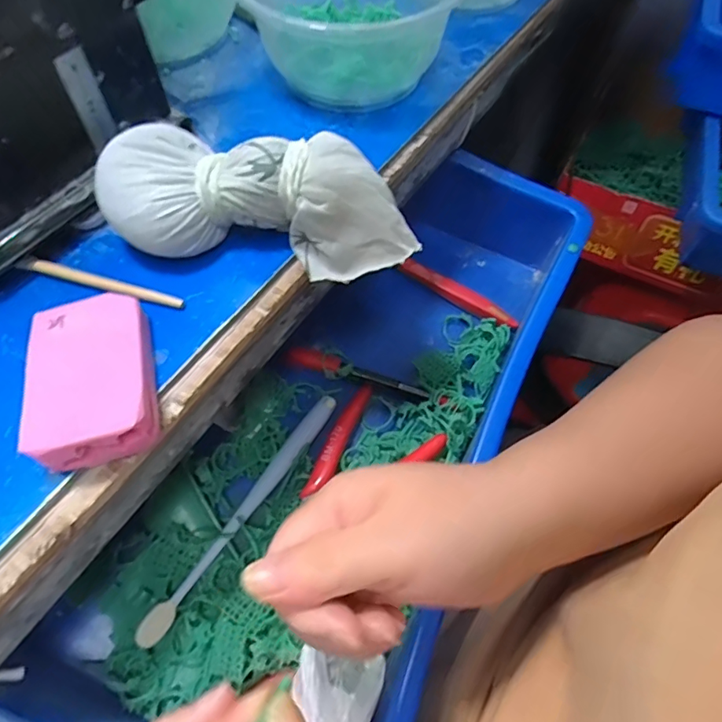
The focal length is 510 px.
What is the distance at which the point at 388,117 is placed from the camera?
1.034 feet

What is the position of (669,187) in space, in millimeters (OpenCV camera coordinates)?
(371, -209, 610)

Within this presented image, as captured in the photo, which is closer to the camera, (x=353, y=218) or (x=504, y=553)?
(x=504, y=553)

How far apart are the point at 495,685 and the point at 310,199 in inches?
9.74

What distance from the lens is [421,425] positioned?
0.366 metres

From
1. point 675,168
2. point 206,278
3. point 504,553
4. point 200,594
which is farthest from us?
point 675,168

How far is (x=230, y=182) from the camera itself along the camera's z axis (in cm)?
22.7

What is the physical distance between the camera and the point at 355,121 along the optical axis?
1.021 ft

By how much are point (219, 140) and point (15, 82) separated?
0.344 ft

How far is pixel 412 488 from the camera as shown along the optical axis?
186 millimetres

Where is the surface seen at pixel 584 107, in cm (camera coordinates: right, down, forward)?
(33.2, -37.6, 75.2)

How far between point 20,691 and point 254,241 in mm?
240

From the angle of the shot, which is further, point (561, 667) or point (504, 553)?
point (561, 667)

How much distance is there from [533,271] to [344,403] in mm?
198

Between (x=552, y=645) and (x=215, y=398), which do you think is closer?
(x=552, y=645)

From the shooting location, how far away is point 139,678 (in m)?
0.282

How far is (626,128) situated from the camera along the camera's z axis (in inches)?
29.24

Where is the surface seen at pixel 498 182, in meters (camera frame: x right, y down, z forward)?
(0.103, -0.134, 0.380)

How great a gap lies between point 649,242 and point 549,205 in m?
0.267

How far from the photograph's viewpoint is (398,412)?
370 mm

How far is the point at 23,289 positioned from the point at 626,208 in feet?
1.838

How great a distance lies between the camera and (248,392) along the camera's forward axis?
367 millimetres

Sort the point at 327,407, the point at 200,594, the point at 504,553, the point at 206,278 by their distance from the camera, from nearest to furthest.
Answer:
the point at 504,553, the point at 206,278, the point at 200,594, the point at 327,407
